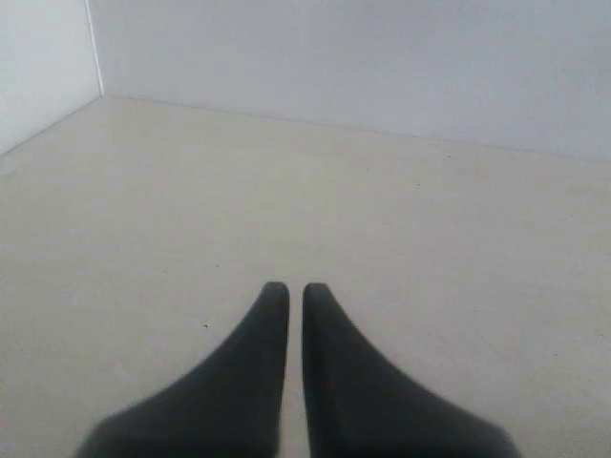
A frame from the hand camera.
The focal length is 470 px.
The scene depth at pixel <306, 248> is 441 millimetres.
Pixel <421, 63> lies at roughly 609 millimetres from the camera.
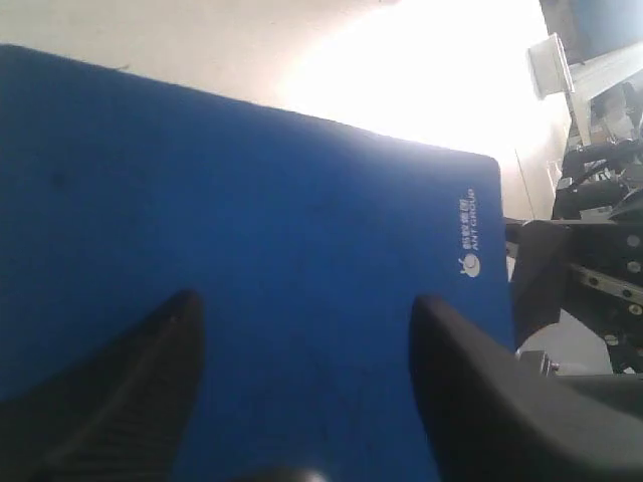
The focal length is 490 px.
The scene depth at pixel <27, 76> is 115 millimetres.
Pixel <544, 410> lies at roughly 71 millimetres from the camera.
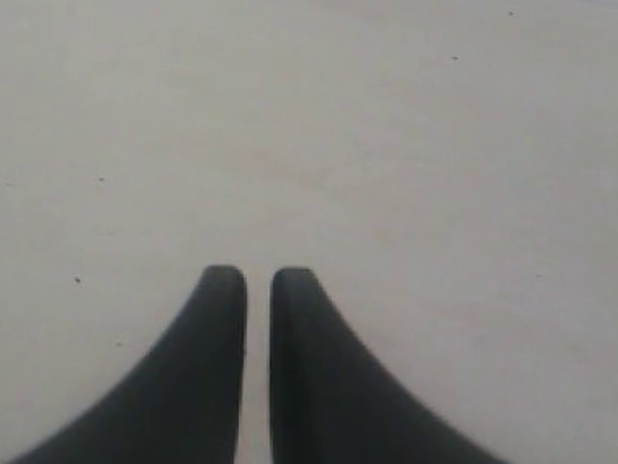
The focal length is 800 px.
The scene depth at pixel <460, 175> is 445 millimetres.
Pixel <548, 8> lies at roughly 619 millimetres from the camera.
